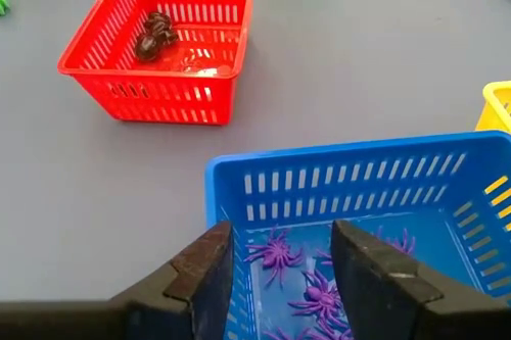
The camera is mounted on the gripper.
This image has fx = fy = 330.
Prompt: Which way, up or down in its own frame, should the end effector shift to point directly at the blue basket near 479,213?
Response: Down.

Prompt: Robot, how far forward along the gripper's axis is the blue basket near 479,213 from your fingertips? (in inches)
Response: 2.6 inches.

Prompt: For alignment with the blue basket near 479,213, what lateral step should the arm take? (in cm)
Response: 11.4 centimetres to the right.

